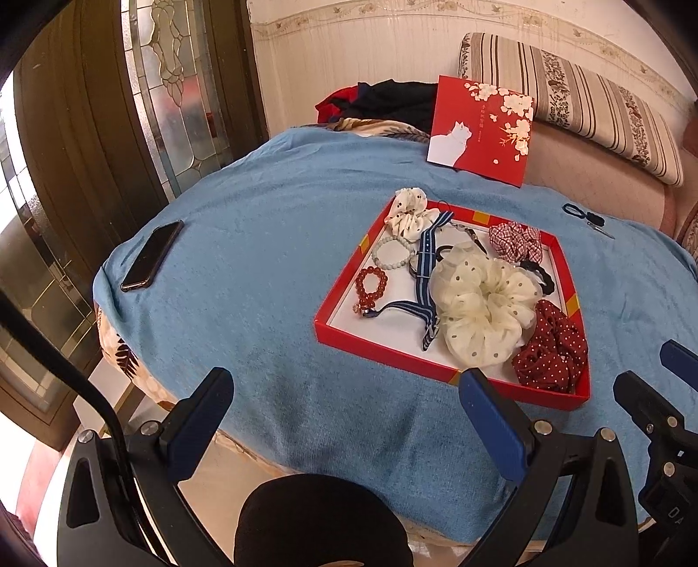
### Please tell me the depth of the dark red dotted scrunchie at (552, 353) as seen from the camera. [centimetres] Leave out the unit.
18.0

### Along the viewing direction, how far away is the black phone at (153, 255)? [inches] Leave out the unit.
14.1

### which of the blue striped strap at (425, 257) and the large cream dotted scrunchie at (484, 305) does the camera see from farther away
blue striped strap

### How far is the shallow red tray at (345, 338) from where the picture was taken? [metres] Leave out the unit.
0.220

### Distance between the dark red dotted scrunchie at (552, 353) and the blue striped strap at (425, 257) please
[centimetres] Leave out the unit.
17.4

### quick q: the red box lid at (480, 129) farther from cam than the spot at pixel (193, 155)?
no

